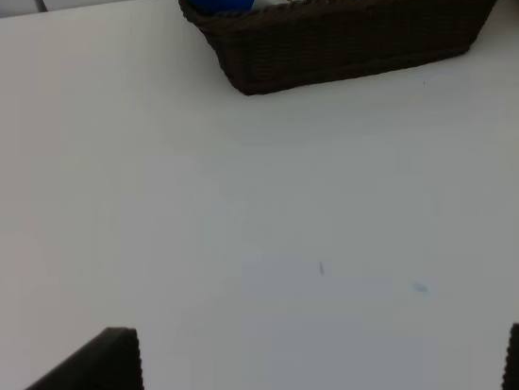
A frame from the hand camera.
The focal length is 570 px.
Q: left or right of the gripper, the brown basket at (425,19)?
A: right
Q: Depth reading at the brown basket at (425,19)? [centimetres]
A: 49.6
